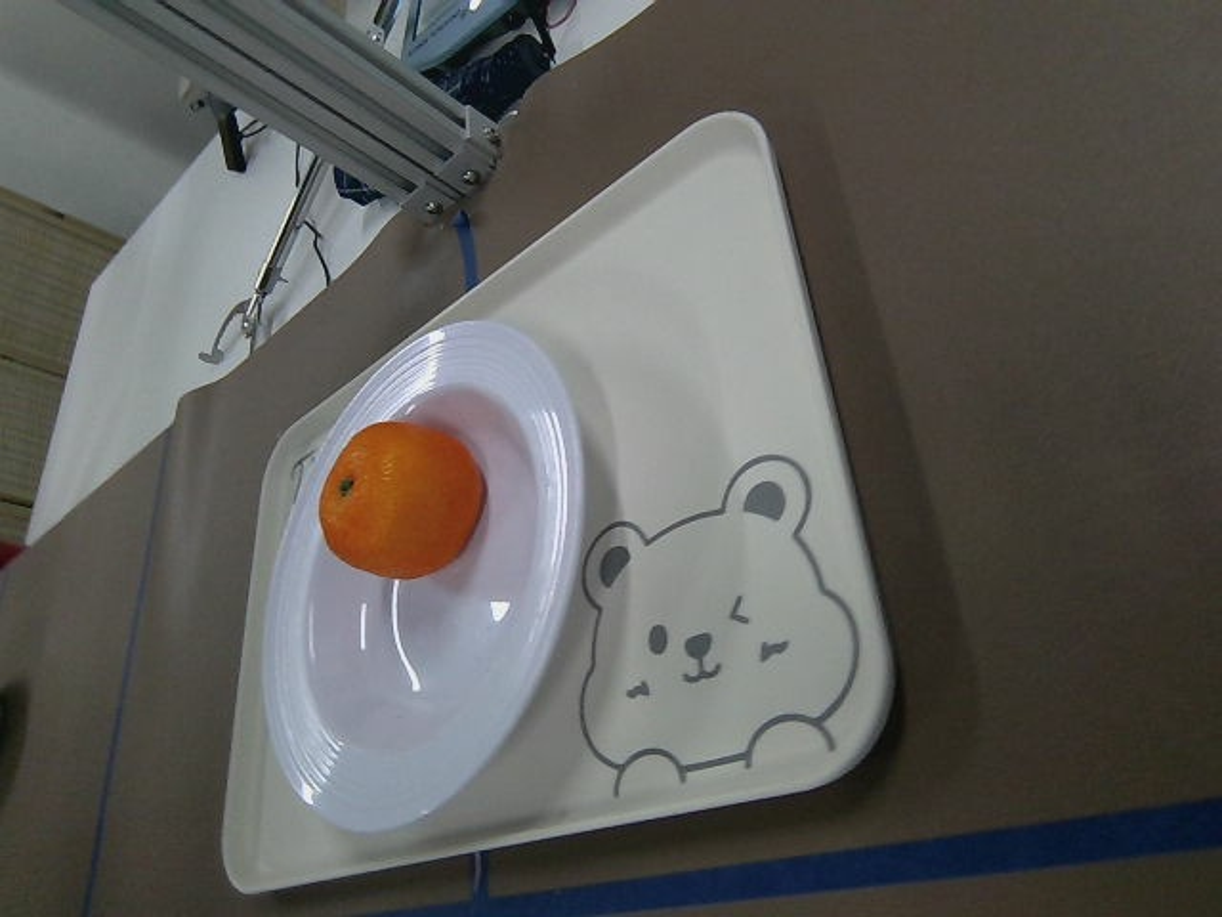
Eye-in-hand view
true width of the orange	6.9 centimetres
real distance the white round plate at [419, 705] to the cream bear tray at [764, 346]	22.4 centimetres
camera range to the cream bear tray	32.8 centimetres
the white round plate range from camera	40.2 centimetres
